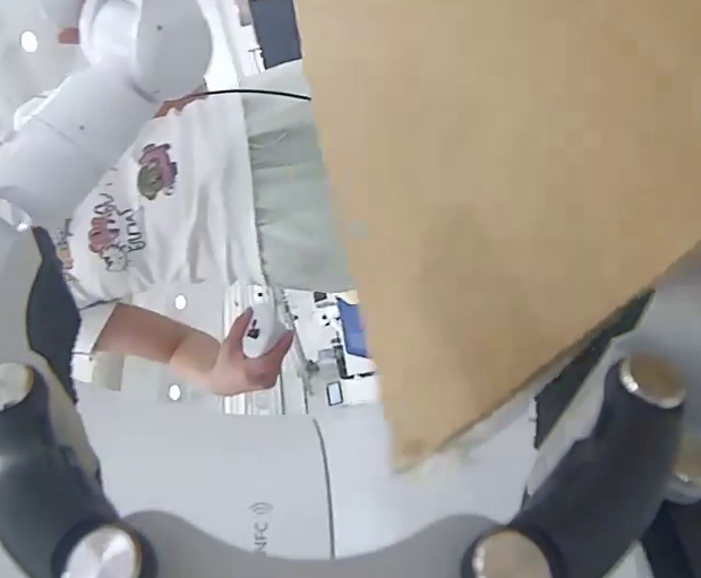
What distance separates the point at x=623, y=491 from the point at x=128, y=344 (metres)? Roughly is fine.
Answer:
0.81
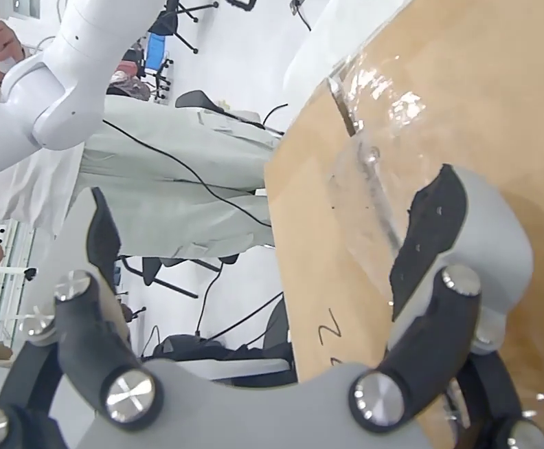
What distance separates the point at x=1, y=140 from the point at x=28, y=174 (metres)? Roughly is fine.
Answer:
0.24
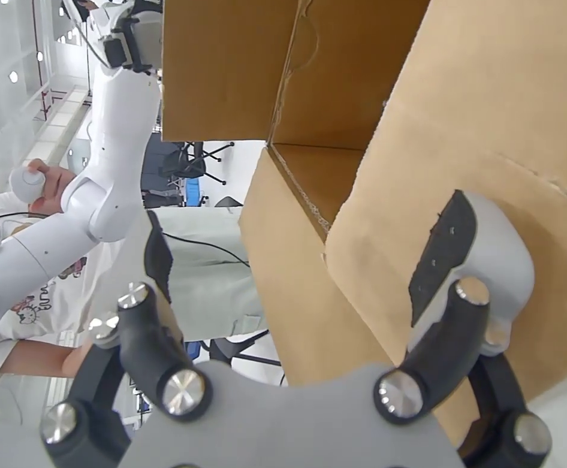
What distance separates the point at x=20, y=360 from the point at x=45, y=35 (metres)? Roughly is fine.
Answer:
7.02
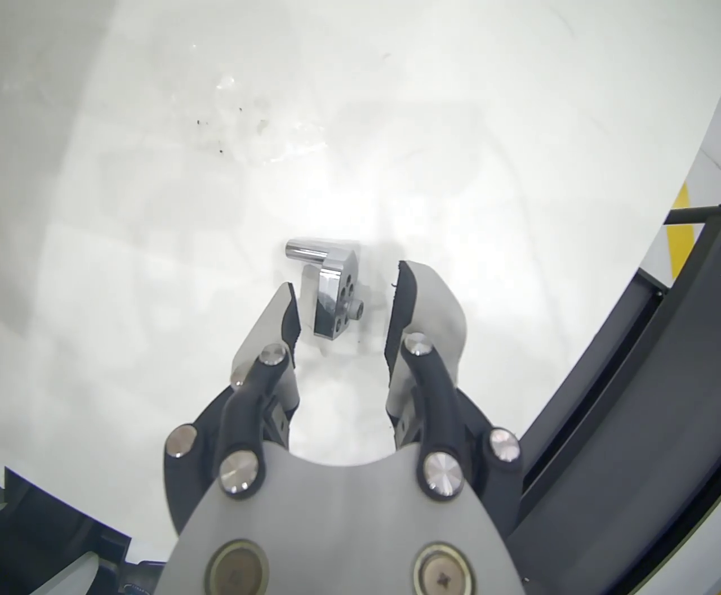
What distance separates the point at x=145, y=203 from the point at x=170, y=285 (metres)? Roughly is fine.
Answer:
0.04
